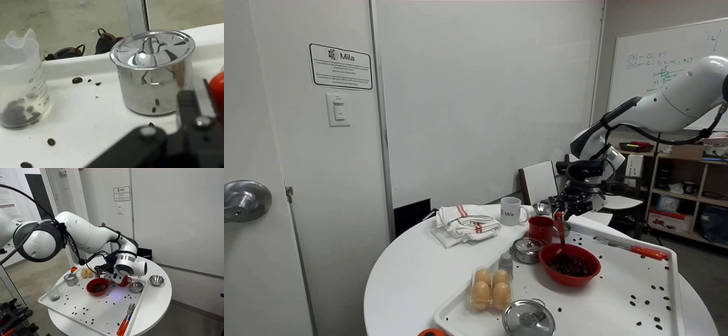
Nearer to camera: the spot at column 41, row 6, or the spot at column 215, row 5?
the spot at column 215, row 5
Nearer to camera: the spot at column 128, row 92, or the spot at column 220, row 22?
the spot at column 128, row 92
Nearer to camera: the spot at column 38, row 7, or the spot at column 105, row 24?
the spot at column 105, row 24
What's the distance from my viewpoint to the spot at column 110, row 5 (feet)?
8.6 ft
In three-dimensional space, how far apart are the spot at column 215, row 5 and the spot at column 110, row 5 (feet)?
2.4 ft
